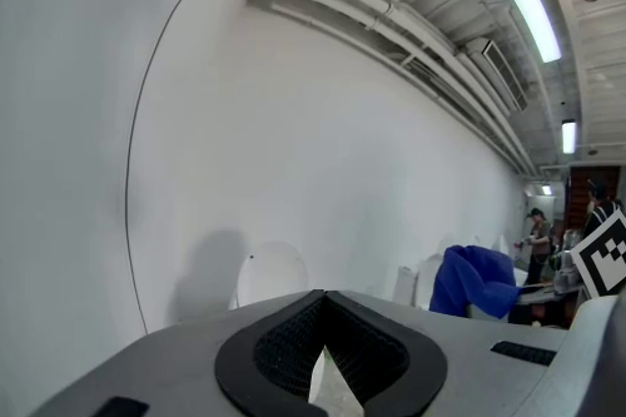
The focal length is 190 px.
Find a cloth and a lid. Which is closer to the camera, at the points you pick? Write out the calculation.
Cloth: pixel (472, 282), depth ≈ 13.9 cm
Lid: pixel (272, 274), depth ≈ 96.4 cm
Compare the depths: 13.9 < 96.4
Closer to the camera: cloth
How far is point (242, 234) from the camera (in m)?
1.176
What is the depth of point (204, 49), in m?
0.952
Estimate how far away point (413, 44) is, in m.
1.232
